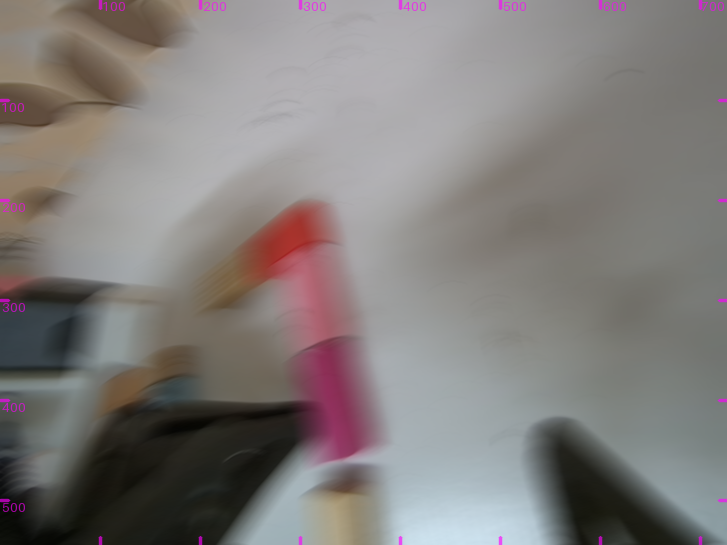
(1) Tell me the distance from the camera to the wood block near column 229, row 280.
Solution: About 25.6 centimetres
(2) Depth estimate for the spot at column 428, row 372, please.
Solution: About 17.3 centimetres
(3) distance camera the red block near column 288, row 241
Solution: About 22.0 centimetres
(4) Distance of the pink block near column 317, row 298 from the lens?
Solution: About 20.0 centimetres
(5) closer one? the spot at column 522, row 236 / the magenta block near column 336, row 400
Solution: The spot at column 522, row 236
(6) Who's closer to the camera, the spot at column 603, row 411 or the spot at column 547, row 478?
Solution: The spot at column 547, row 478
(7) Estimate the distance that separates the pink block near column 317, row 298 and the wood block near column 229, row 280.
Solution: About 9.8 centimetres
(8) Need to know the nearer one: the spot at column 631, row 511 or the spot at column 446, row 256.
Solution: The spot at column 631, row 511
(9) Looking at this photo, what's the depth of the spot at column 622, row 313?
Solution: About 12.8 centimetres
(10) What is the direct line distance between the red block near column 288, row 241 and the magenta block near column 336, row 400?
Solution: About 10.5 centimetres
